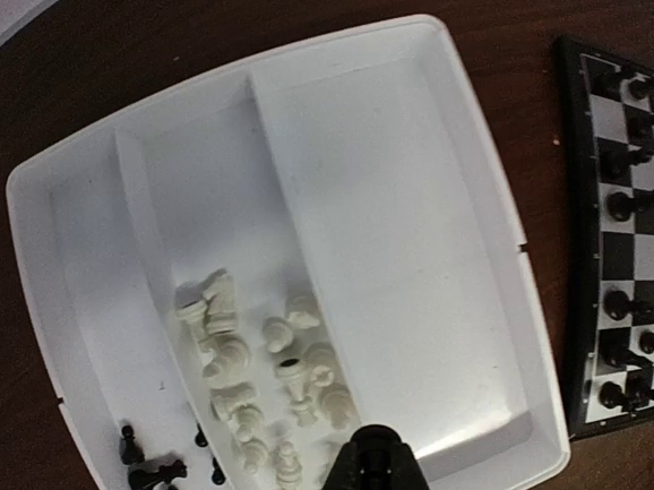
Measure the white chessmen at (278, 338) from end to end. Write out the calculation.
Real span ≈ 1.8 cm
Edges: (278, 318), (278, 352)
Apparent span = 352 - 318 = 34 px
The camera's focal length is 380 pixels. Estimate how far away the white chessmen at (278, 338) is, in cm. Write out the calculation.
Depth = focal length * real span / apparent span = 380 * 1.8 / 34 = 20.1 cm
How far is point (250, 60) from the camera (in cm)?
16.7
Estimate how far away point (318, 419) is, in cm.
20.5
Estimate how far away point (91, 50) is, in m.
0.192
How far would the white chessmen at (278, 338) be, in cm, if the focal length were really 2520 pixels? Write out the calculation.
Depth = focal length * real span / apparent span = 2520 * 1.8 / 34 = 133.4 cm
